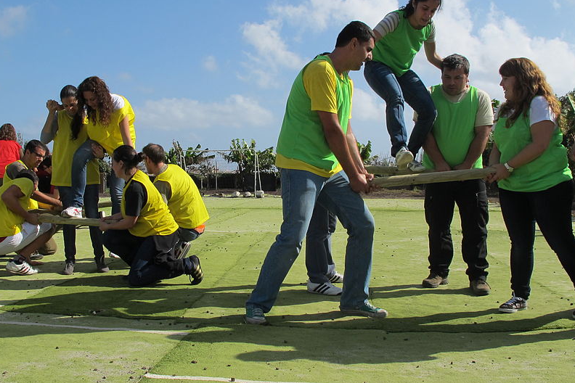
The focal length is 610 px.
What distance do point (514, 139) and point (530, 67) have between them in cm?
50

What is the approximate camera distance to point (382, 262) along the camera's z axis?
6588mm

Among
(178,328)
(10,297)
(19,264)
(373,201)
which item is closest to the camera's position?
(178,328)

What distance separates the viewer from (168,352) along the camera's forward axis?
3.35 meters

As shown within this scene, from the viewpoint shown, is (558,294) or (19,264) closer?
(558,294)

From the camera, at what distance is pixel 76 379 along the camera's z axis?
2.94 m

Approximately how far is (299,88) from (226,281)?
2190 millimetres

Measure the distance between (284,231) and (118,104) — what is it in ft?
9.32

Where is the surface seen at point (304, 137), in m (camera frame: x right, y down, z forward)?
(0.11, -0.35, 3.98)

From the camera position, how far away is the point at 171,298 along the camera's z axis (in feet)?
15.7

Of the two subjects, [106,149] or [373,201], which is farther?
[373,201]

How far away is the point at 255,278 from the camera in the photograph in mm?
5573

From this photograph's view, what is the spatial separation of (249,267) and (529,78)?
10.6 ft

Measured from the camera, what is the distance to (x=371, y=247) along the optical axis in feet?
13.7

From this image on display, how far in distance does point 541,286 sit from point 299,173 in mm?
2624

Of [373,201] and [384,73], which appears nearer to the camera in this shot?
[384,73]

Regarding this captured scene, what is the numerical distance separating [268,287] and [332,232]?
150 cm

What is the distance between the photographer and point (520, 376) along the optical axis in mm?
3077

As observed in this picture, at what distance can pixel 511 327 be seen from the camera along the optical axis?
13.1ft

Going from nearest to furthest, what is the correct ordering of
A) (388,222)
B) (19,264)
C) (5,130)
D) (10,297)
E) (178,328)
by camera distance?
(178,328) → (10,297) → (19,264) → (5,130) → (388,222)

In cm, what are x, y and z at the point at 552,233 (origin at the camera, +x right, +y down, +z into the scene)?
(177, 28, 416)

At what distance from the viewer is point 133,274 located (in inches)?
206

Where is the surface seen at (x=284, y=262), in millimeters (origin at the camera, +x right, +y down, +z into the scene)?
(-17, 462, 3945)
